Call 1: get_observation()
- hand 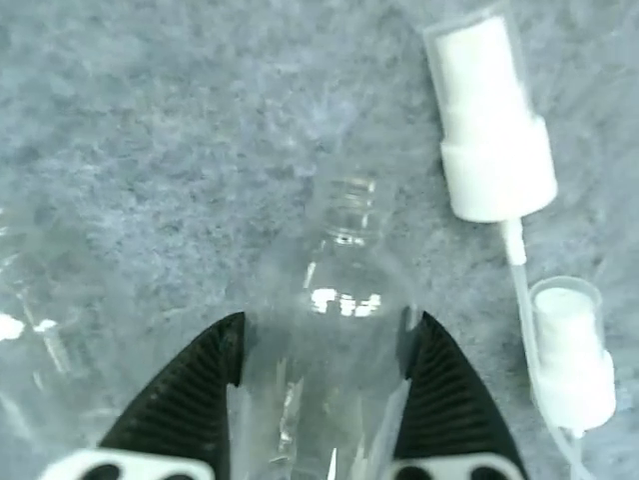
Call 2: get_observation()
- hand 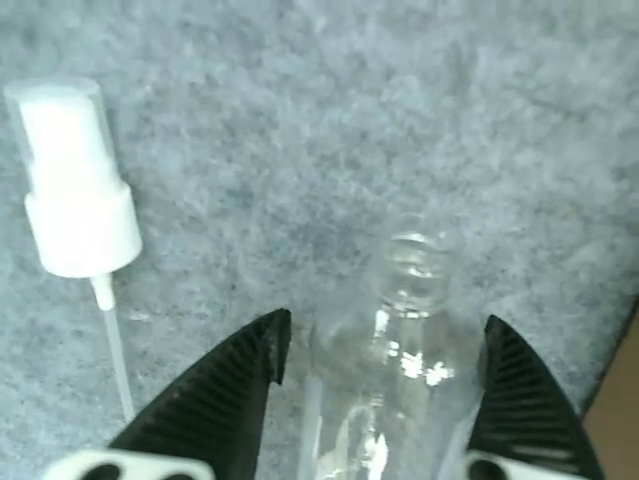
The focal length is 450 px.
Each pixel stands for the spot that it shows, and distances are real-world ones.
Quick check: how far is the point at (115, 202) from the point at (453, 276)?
Somewhere around 86 mm.
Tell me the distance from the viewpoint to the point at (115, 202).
It's about 105 mm away.
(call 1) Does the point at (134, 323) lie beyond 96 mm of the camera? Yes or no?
Yes
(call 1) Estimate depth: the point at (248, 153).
About 110 mm.
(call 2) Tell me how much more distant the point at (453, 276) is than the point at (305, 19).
By about 26 mm.
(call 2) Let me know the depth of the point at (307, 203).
Close to 114 mm.
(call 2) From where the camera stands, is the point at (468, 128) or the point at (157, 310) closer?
The point at (468, 128) is closer to the camera.
